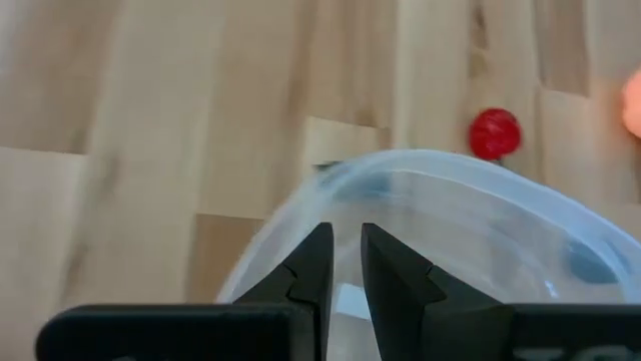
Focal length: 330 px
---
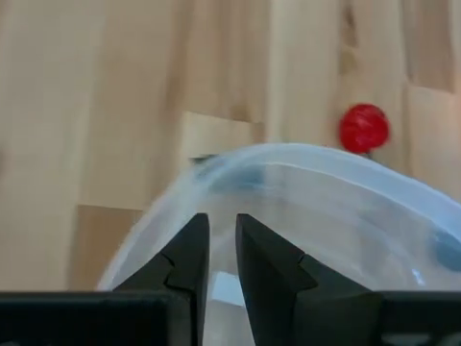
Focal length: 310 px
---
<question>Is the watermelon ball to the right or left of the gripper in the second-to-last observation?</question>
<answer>right</answer>
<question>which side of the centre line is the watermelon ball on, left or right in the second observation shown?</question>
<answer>right</answer>
